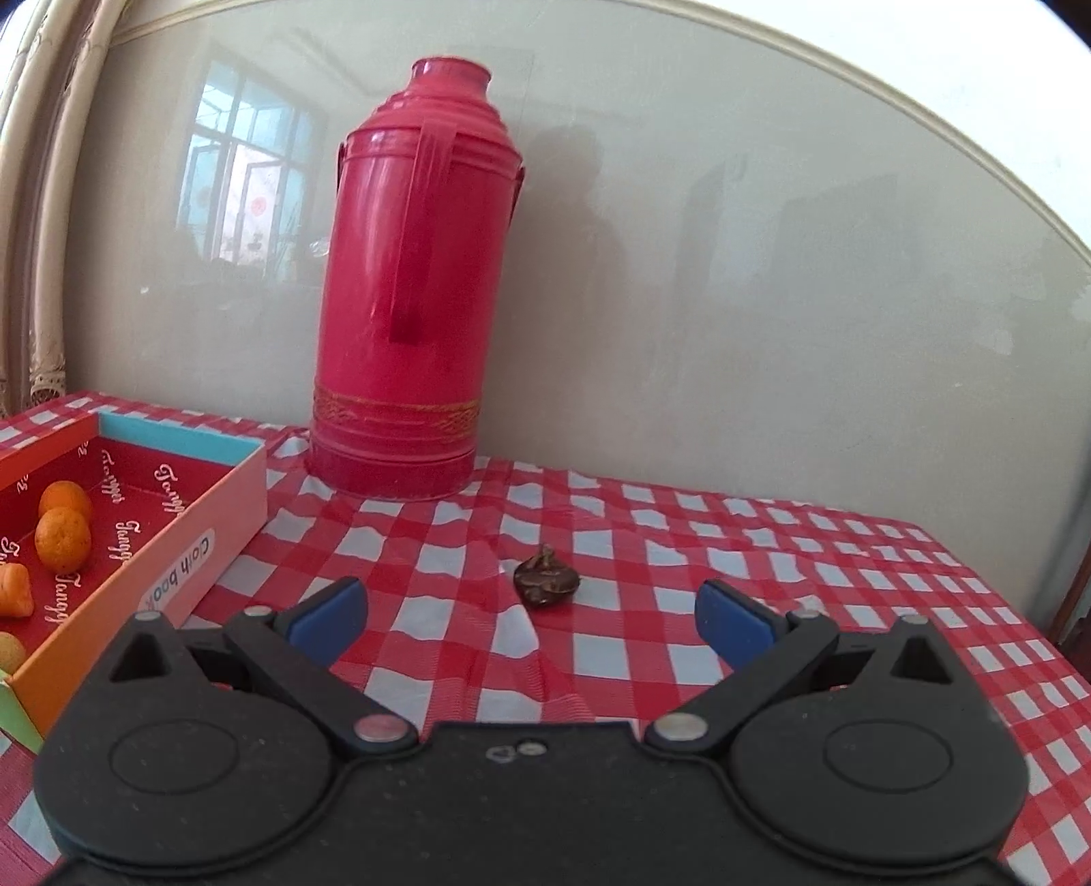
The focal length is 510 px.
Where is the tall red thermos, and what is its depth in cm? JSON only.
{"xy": [416, 286], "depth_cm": 32.6}
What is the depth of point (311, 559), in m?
0.290
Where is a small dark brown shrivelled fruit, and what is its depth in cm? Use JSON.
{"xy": [545, 581], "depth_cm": 28.5}
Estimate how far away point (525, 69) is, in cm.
40.0
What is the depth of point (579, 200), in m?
0.449
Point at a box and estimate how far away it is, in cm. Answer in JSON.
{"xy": [204, 538], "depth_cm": 22.2}
